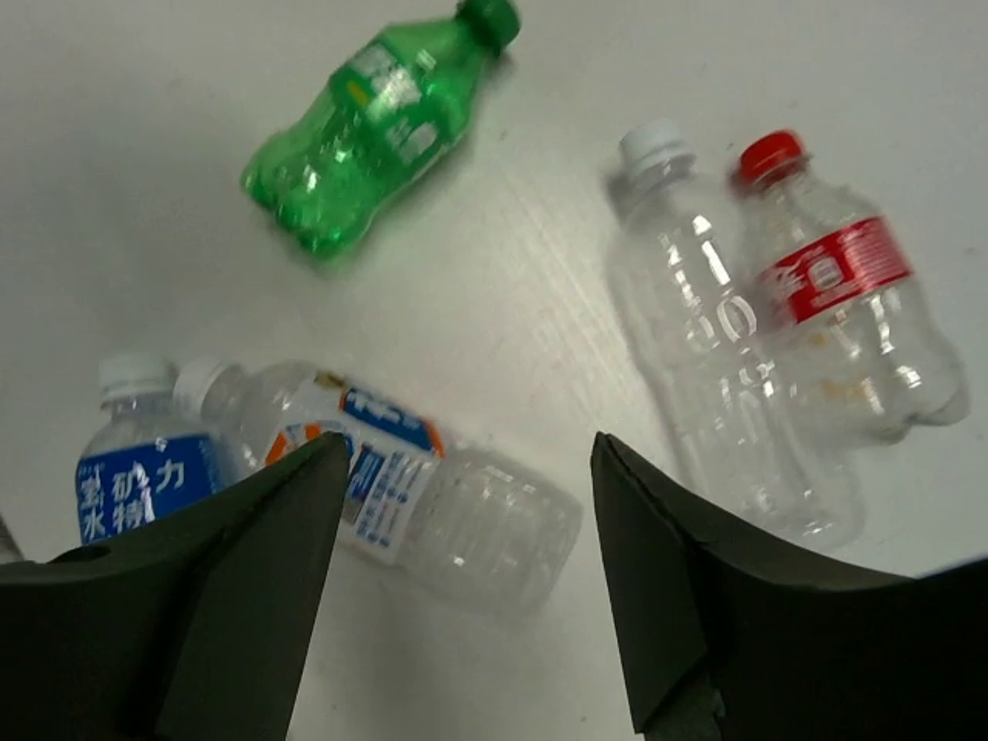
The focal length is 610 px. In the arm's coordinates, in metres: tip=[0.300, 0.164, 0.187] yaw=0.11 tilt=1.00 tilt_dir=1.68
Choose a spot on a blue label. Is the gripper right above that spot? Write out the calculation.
Blue label: pixel (128, 487)
Where the gripper would land: (484, 446)
Error right in the image ≈ -0.154 m
Error up in the image ≈ -0.019 m
Image right, in the arm's axes = (cos(yaw), sin(yaw)) = (cos(0.11), sin(0.11)) = (0.994, 0.110)
Image up, in the arm's axes = (-sin(yaw), cos(yaw)) = (-0.110, 0.994)
Move = error right × image right + error up × image up = -0.154 × (0.994, 0.110) + (-0.019) × (-0.110, 0.994) = (-0.151, -0.036) m
New position = tip + move = (0.300, 0.164) + (-0.151, -0.036) = (0.149, 0.128) m
Length of the move = √((-0.151)² + (-0.036)²) = 0.155 m
Lined up (within 0.02 m)? 0.155 ≥ 0.02, so no
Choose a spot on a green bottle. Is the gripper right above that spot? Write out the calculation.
Green bottle: pixel (395, 107)
Where the gripper would land: (484, 446)
Error right in the image ≈ -0.040 m
Error up in the image ≈ 0.153 m
Image right, in the arm's axes = (cos(yaw), sin(yaw)) = (cos(0.11), sin(0.11)) = (0.994, 0.110)
Image up, in the arm's axes = (-sin(yaw), cos(yaw)) = (-0.110, 0.994)
Move = error right × image right + error up × image up = -0.040 × (0.994, 0.110) + 0.153 × (-0.110, 0.994) = (-0.057, 0.148) m
New position = tip + move = (0.300, 0.164) + (-0.057, 0.148) = (0.243, 0.312) m
Length of the move = √((-0.057)² + 0.148²) = 0.159 m
Lined up (within 0.02 m)? 0.159 ≥ 0.02, so no
